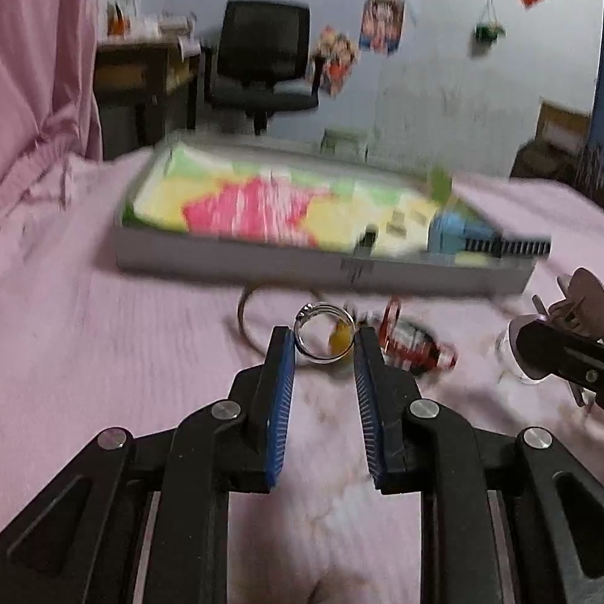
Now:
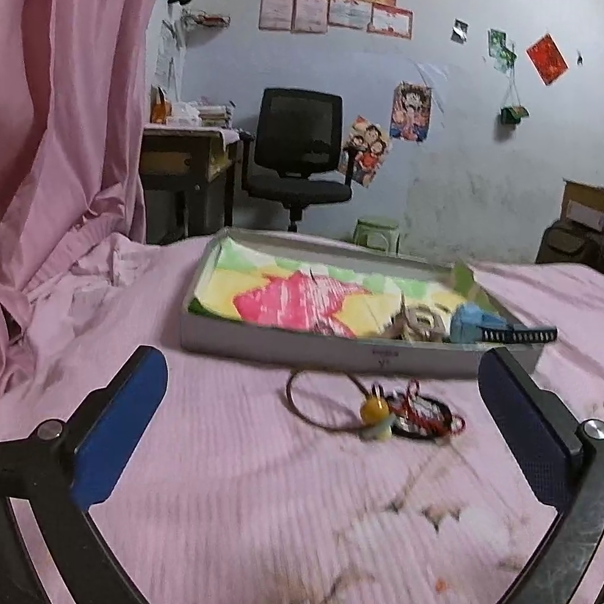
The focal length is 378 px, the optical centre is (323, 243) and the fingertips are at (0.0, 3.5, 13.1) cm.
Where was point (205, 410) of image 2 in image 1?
[141, 347]
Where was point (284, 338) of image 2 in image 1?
[236, 251]
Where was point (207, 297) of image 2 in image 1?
[151, 207]
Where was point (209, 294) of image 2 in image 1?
[154, 204]
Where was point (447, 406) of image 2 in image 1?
[433, 333]
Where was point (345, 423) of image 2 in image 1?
[310, 358]
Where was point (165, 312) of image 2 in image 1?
[103, 228]
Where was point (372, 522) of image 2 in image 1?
[355, 499]
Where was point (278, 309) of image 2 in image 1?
[232, 217]
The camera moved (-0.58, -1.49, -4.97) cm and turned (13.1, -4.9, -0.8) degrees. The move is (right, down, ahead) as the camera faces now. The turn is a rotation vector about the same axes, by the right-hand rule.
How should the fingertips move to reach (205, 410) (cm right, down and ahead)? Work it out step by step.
In image 1: (141, 347)
Lens distortion: too large to triangulate
Estimated depth ≈ 21.4 cm
Right of the camera ≈ -7.5 cm
Down from the camera ≈ 10.6 cm
From the fingertips = (right, down, depth) - fingertips = (-7.5, 10.6, 21.4) - (0.0, 3.5, 13.1) = (-7.5, 7.1, 8.3) cm
Would closing now pinch that exact spot? no
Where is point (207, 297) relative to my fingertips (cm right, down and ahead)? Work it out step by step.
In image 1: (151, 207)
Lens distortion: too large to triangulate
Estimated depth ≈ 36.4 cm
Right of the camera ≈ -11.7 cm
Down from the camera ≈ 5.5 cm
From the fingertips = (right, down, depth) - fingertips = (-11.7, 5.5, 36.4) - (0.0, 3.5, 13.1) = (-11.7, 2.0, 23.3) cm
Would closing now pinch that exact spot? no
